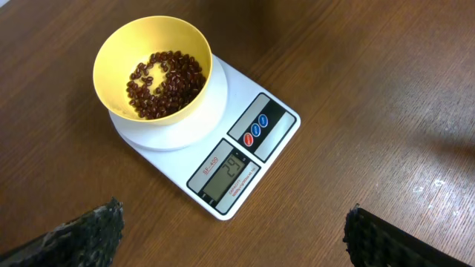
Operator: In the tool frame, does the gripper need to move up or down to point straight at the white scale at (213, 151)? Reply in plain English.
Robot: In the end effector's frame, pointing straight at the white scale at (213, 151) requires the gripper to move down.
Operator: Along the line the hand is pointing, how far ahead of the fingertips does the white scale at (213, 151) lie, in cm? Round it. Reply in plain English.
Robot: Ignoring sideways offset, the white scale at (213, 151) is ahead of the fingertips along the gripper's axis by 17 centimetres.
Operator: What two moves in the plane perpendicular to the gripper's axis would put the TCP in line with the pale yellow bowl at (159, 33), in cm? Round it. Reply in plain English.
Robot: The sideways and vertical offset from the gripper's axis to the pale yellow bowl at (159, 33) is 9 centimetres left and 5 centimetres up.
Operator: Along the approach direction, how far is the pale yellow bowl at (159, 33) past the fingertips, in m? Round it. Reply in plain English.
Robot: Measured along the approach axis, the fingertips are short of the pale yellow bowl at (159, 33) by 0.22 metres.
